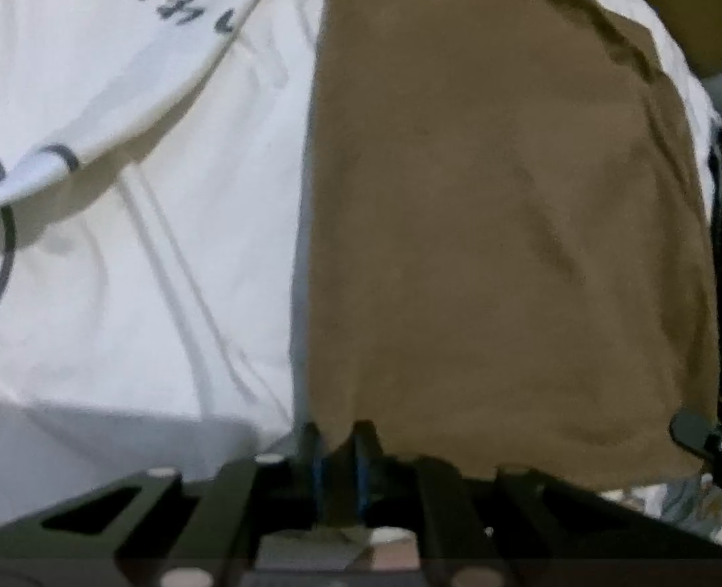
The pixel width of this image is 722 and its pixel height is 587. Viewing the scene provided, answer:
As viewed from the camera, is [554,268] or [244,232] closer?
[244,232]

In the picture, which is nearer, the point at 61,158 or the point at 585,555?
the point at 585,555

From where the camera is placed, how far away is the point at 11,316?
11.8cm

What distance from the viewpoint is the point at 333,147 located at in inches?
6.86

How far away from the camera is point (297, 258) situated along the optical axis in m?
0.167

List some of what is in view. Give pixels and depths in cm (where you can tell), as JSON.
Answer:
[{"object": "cream printed bed cover", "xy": [70, 47]}, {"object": "brown garment", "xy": [506, 195], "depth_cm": 21.9}]

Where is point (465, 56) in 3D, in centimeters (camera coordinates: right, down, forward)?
(5.3, -11.8, 22.4)

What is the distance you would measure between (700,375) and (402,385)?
22.9 centimetres

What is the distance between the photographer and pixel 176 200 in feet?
0.491

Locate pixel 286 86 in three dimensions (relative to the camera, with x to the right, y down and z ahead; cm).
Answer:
(-2.8, -7.9, 17.6)

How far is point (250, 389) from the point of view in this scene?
0.151 metres

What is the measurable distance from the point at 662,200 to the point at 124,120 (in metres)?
0.305

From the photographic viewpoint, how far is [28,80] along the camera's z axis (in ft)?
0.432

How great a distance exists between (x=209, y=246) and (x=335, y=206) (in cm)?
4.5

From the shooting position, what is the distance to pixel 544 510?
7.6 cm

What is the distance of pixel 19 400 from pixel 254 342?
0.253 feet

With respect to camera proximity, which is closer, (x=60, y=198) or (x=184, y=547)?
(x=184, y=547)

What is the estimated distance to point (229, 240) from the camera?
0.515ft
